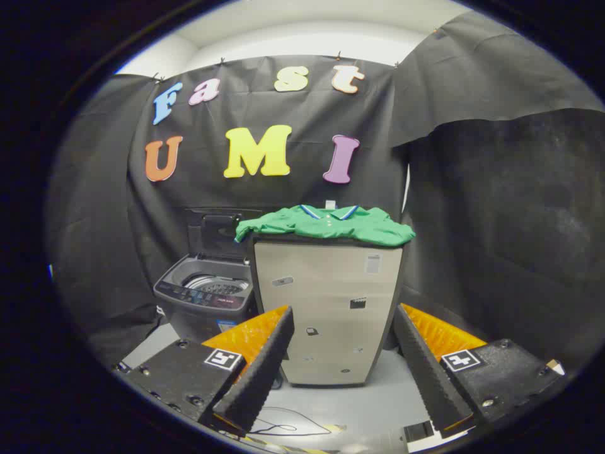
(1) How far off is the green shirt at x=326, y=224 from whoever took this picture? Answer in a sentence.
Solution: The depth is 488 millimeters.
(2) Of the two, the washing machine at x=207, y=296 and pixel x=350, y=110, which is closest to the camera? Answer in a sentence.
Solution: The washing machine at x=207, y=296 is the nearer one.
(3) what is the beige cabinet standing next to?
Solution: it's next to the washing machine.
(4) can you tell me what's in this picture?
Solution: a gripper's view of a green polo shirt lying on a beige cabinet beside a dark washing machine, with colorful letters on a black curtain behind.
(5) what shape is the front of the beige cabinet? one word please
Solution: rectangular
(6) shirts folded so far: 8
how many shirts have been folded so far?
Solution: 8 shirts
(7) Please tell me the depth of the tall beige cabinet at x=330, y=308 as seen from the camera. Tell me briefly.
Solution: Around 476 millimeters.
(8) what's the real distance pixel x=335, y=253 to the green shirt at x=326, y=224
Tell me briefly.
Solution: approx 89 millimeters
